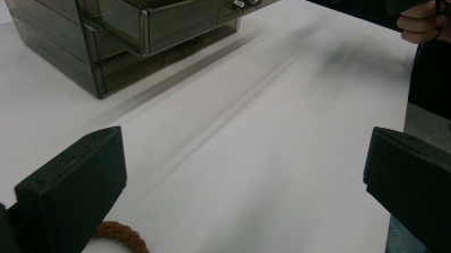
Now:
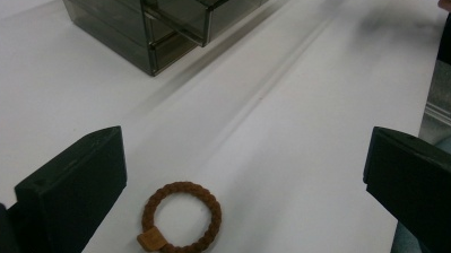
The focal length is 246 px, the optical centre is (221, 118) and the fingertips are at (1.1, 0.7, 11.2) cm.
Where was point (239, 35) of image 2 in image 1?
[204, 63]
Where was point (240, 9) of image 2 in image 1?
[192, 28]
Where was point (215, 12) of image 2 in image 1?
[153, 19]
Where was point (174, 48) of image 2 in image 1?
[129, 72]
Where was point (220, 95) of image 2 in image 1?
[174, 121]
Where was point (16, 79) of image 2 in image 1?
out of view
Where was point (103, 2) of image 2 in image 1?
[46, 16]
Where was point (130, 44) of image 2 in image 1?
[74, 62]
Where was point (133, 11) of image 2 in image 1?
[73, 23]
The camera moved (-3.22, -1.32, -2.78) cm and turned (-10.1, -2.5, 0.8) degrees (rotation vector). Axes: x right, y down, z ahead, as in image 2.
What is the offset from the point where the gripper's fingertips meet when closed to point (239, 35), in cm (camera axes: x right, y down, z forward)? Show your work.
Same point in image 1: (204, 63)
Lens distortion: small
Corrected for the turn = (204, 63) rotated by (10.1, 2.5, -0.8) degrees = (213, 15)
Parallax in x = 213 - 239 = -26 px
Pixels from centre = 213 - 221 = -8 px
Depth = (focal length * move right - pixels from centre * move ahead) / parallax = (246 * (-3.22) - (-8) * (-2.78)) / (-26) = (-792.12 - 22.24) / (-26) = -814.36 / (-26) = 31.3 cm
Right of the camera = (x - centre x) * depth / focal length = (239 - 221) * 31.3 / 246 = 2.3 cm
Down from the camera = (y - centre y) * depth / focal length = (35 - 118) * 31.3 / 246 = -10.6 cm
From the fingertips = (right, down, depth) - fingertips = (2.3, -10.6, 31.3) - (1.1, 0.7, 11.2) = (1.2, -11.3, 20.1) cm
Would closing now pinch that exact spot? no
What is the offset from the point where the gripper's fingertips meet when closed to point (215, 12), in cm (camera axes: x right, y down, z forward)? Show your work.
Same point in image 1: (153, 19)
Lens distortion: small
Corrected for the turn = (153, 19) rotated by (10.1, 2.5, -0.8) degrees = (157, -33)
Parallax in x = 157 - 215 = -58 px
Pixels from centre = 157 - 221 = -64 px
Depth = (focal length * move right - pixels from centre * move ahead) / parallax = (246 * (-3.22) - (-64) * (-2.78)) / (-58) = (-792.12 - 177.92) / (-58) = -970.04 / (-58) = 16.7 cm
Right of the camera = (x - centre x) * depth / focal length = (215 - 221) * 16.7 / 246 = -0.4 cm
Down from the camera = (y - centre y) * depth / focal length = (12 - 118) * 16.7 / 246 = -7.2 cm
From the fingertips = (right, down, depth) - fingertips = (-0.4, -7.2, 16.7) - (1.1, 0.7, 11.2) = (-1.5, -7.9, 5.5) cm
Would closing now pinch that exact spot? no
